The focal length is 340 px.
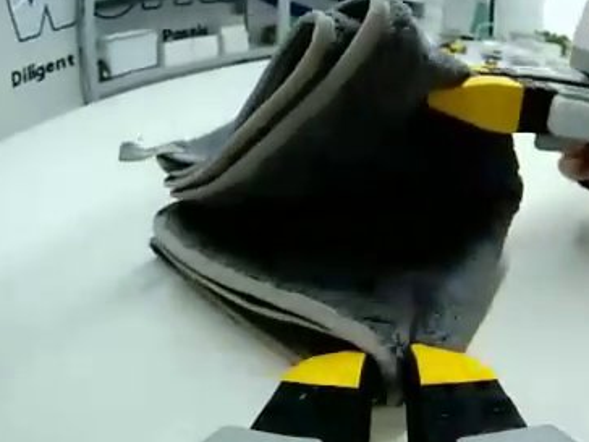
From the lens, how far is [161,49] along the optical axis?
6.972 ft

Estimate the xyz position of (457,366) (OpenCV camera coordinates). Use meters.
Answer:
(0.045, 0.044, 0.087)

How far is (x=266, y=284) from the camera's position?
143 millimetres

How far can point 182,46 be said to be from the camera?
2.177 meters

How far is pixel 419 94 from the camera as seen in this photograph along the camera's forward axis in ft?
0.479

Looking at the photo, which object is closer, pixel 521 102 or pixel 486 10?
pixel 521 102

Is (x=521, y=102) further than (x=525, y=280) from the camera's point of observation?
No

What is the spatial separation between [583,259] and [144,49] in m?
2.503

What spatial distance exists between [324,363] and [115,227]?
247 millimetres

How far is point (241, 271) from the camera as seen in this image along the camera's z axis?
15.6cm

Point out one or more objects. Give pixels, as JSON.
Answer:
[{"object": "table", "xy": [38, 344]}, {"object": "towel", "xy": [343, 182]}]

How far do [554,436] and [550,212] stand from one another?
0.808ft

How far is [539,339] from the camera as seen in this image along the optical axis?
0.135 metres

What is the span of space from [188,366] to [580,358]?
0.639 feet

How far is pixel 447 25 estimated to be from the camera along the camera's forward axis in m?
4.432

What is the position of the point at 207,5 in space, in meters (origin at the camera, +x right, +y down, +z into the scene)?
(-0.833, -1.724, 2.404)

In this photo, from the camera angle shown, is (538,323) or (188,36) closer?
(538,323)

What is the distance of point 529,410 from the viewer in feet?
0.344
